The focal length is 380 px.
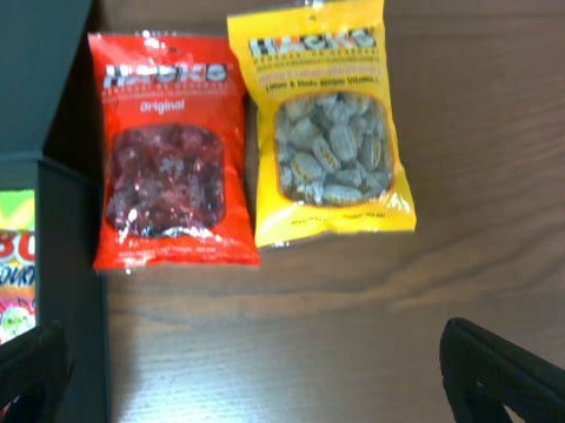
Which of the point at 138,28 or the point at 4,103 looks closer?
the point at 4,103

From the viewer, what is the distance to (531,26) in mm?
303

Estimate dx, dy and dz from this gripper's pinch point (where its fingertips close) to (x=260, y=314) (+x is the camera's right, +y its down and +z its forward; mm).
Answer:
(-7, 38, 174)

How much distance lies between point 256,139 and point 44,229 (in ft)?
0.492

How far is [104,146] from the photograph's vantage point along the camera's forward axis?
0.891 ft

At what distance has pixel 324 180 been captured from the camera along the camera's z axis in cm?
25.3

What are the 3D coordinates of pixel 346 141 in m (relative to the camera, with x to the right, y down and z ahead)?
(0.042, -0.046, 0.256)

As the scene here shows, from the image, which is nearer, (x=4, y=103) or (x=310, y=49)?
(x=4, y=103)

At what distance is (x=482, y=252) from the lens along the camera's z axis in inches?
11.11

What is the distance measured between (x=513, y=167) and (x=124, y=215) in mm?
277

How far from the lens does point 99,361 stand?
0.795 feet

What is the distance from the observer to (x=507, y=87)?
0.297m

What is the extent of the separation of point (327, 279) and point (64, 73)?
0.719 ft

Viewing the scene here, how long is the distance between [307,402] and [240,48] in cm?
25.0

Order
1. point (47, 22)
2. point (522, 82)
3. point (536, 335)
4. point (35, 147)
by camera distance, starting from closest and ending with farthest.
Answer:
point (35, 147)
point (47, 22)
point (536, 335)
point (522, 82)

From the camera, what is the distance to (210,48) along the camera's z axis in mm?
272

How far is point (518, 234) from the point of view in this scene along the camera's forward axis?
11.23 inches

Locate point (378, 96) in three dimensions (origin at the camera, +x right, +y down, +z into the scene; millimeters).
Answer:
(64, -77, 261)

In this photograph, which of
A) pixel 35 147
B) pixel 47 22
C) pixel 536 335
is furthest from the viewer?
pixel 536 335

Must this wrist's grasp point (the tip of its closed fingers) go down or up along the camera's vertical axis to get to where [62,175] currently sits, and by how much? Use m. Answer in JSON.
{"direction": "up", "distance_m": 0.056}

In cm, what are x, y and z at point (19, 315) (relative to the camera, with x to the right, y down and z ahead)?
(-17.5, 7.0, 23.8)

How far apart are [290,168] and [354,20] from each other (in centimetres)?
12.2

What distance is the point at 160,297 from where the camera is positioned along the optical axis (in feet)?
0.870

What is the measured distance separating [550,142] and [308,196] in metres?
0.187

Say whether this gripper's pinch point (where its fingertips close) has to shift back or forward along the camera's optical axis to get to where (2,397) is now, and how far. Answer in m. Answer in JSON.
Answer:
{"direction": "back", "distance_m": 0.025}

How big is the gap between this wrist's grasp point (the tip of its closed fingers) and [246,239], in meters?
0.158

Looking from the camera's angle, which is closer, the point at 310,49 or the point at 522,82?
the point at 310,49
